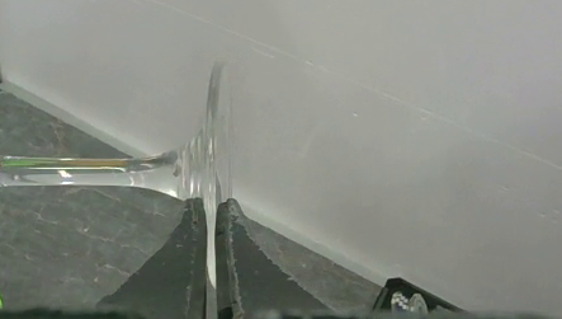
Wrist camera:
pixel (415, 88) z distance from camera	603 mm.
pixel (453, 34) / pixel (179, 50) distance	337 mm.
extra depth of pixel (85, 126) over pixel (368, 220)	117 mm.
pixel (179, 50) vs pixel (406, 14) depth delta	138 mm.
